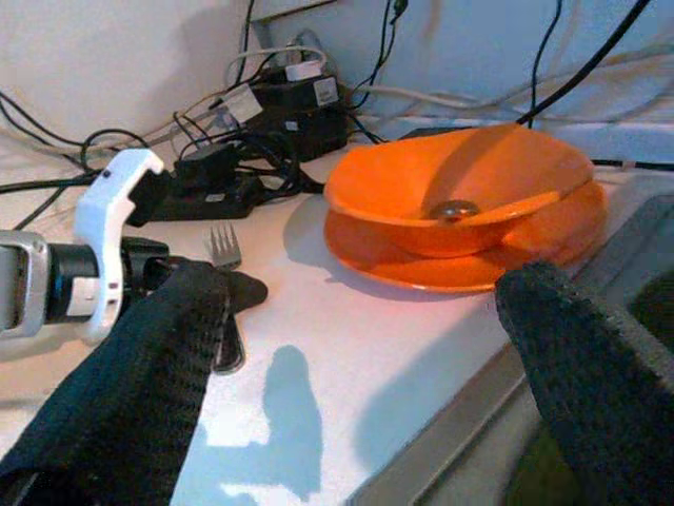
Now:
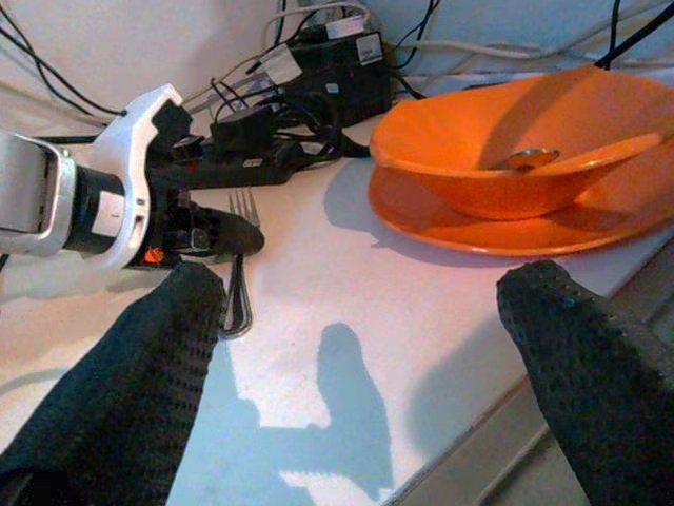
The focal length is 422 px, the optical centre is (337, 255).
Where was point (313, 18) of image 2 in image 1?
[273, 59]
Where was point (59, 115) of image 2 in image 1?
[16, 144]
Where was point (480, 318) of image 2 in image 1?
[420, 348]
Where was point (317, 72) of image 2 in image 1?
[277, 111]
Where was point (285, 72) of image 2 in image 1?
[247, 109]
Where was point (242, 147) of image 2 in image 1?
[205, 183]
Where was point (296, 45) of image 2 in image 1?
[257, 85]
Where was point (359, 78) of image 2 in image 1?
[316, 118]
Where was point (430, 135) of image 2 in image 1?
[379, 179]
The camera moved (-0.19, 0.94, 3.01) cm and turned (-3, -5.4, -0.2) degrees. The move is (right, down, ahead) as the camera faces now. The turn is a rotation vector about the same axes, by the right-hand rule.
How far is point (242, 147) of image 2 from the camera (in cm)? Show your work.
In image 1: (205, 183)
Lens distortion: small
Without the rotation = (205, 183) rotated by (3, 5.4, 0.2) degrees = (247, 162)
Disparity in y = 162 - 147 = 15 px
Pixels from centre = 162 - 255 = -93 px
Depth = (focal length · move down - pixels from centre · move ahead) / disparity = (422 · 0.94 - (-93) · 3.01) / 15 = (396.68 - (-279.93)) / 15 = 676.61 / 15 = 45.1 cm
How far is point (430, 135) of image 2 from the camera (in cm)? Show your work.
In image 1: (379, 179)
Lens distortion: small
Without the rotation = (379, 179) rotated by (3, 5.4, 0.2) degrees = (421, 155)
Disparity in y = 155 - 135 = 20 px
Pixels from centre = 155 - 255 = -100 px
Depth = (focal length · move down - pixels from centre · move ahead) / disparity = (422 · 0.94 - (-100) · 3.01) / 20 = (396.68 - (-301)) / 20 = 697.68 / 20 = 34.9 cm
